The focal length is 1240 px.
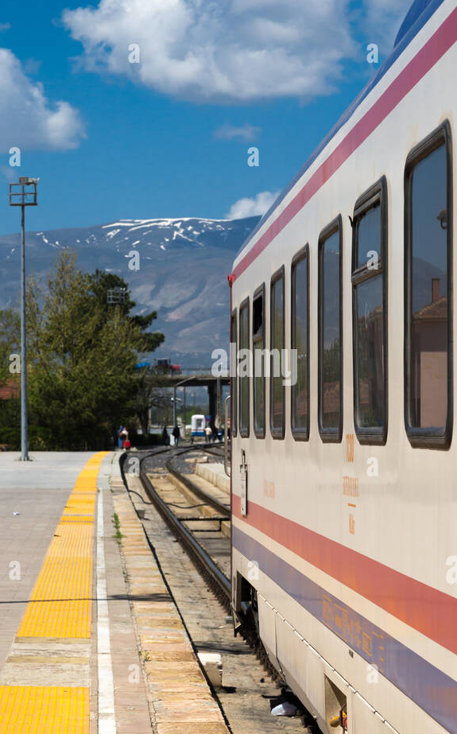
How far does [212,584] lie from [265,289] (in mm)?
8544

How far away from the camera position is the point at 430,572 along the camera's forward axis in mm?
4296

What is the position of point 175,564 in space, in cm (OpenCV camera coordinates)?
(-84, 310, 1951)

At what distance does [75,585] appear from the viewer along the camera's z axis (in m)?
14.2

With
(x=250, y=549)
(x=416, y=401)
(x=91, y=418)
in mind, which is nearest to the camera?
(x=416, y=401)

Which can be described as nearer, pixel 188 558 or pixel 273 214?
pixel 273 214

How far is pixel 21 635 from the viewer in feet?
35.7

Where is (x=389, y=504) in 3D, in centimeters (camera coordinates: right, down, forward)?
(65, 55, 498)

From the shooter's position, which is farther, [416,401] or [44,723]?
[44,723]

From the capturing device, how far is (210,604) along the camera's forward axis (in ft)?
50.6

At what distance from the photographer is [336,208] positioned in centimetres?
626

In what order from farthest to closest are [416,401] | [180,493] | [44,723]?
[180,493], [44,723], [416,401]

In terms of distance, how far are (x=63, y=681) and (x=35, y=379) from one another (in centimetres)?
7064

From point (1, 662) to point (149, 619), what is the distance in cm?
230

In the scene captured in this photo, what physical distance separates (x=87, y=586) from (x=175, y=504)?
58.2 feet

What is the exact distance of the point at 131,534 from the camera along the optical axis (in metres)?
20.2

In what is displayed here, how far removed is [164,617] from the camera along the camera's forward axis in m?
12.1

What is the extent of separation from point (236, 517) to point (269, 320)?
2801 mm

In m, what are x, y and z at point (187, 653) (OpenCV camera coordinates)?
(-0.35, 2.39, 10.31)

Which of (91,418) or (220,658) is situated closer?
(220,658)

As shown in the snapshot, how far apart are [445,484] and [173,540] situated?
62.9ft

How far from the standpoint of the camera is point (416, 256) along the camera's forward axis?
4.63m

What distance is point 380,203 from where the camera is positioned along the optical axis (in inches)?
205
